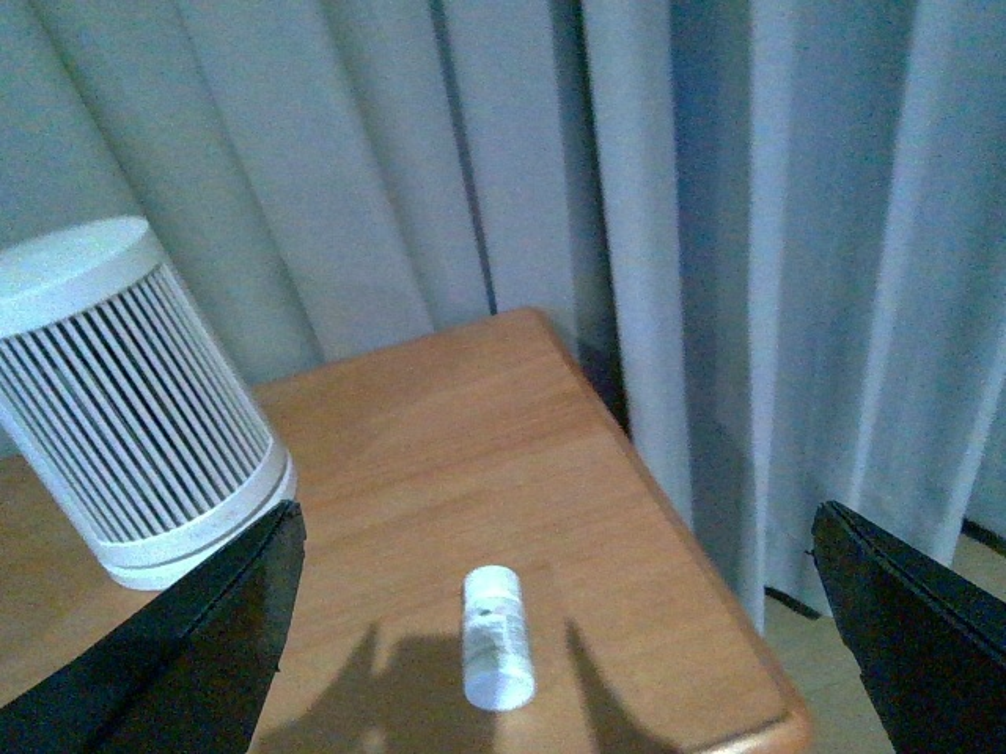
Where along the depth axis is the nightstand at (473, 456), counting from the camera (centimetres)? 40.2 centimetres
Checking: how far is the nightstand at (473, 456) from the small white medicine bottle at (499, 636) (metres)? 0.155 metres
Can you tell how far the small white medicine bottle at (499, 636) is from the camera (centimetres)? 25.9 centimetres
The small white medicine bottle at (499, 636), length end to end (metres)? 0.064 metres
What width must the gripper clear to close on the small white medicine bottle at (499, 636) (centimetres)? 2.8 centimetres
